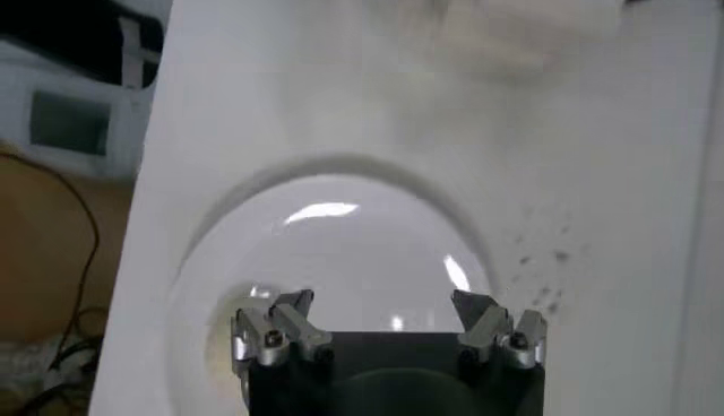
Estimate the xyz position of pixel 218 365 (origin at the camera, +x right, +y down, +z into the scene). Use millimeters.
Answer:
(-143, 151, 357)

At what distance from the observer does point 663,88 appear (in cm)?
41.4

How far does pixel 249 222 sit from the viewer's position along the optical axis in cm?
35.3

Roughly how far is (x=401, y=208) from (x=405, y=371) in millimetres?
235

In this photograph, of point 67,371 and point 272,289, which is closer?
point 272,289

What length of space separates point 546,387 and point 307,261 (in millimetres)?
288

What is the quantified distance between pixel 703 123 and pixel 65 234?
1.376 metres

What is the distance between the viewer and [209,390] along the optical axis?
356mm

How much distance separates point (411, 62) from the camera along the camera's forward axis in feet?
1.279

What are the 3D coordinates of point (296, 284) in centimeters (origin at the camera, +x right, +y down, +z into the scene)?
(-6.9, 7.5, 37.0)

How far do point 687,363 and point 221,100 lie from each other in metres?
0.573

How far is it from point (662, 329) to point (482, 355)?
38.9 cm

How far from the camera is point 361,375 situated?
0.449ft

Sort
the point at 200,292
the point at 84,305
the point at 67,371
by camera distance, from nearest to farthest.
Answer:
the point at 200,292 → the point at 67,371 → the point at 84,305

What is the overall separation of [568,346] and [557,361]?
20 millimetres

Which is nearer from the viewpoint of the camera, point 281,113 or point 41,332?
point 281,113

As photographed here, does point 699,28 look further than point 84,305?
No

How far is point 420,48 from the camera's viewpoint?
1.282ft

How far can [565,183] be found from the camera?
0.401 metres

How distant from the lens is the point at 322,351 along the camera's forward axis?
148 mm

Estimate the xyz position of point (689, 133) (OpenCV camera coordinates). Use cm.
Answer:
(36.5, -8.5, 41.5)

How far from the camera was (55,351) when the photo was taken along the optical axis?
3.188 feet

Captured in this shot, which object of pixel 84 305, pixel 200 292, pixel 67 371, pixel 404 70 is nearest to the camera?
pixel 200 292
